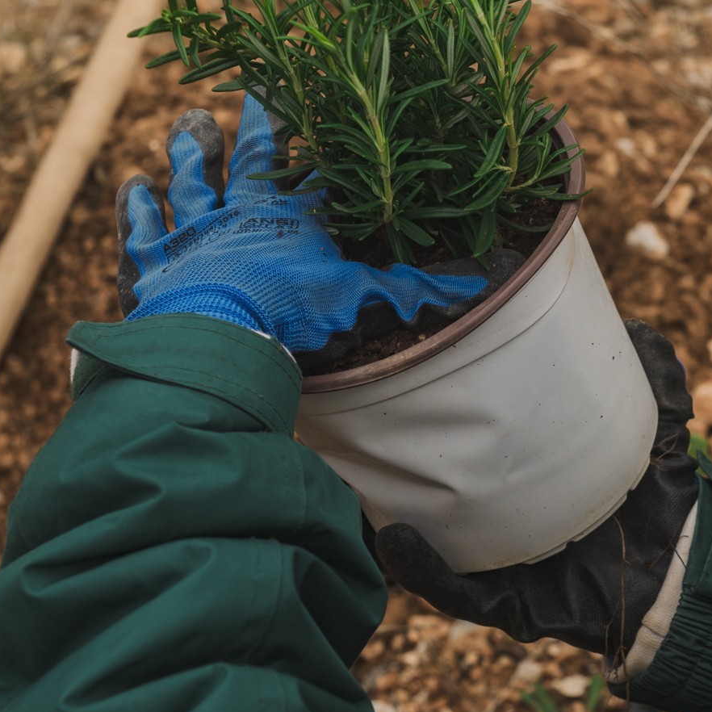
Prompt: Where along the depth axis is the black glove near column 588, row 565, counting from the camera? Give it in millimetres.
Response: 672mm

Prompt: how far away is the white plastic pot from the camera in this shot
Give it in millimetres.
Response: 601mm

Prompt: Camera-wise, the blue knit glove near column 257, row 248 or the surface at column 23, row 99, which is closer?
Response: the blue knit glove near column 257, row 248

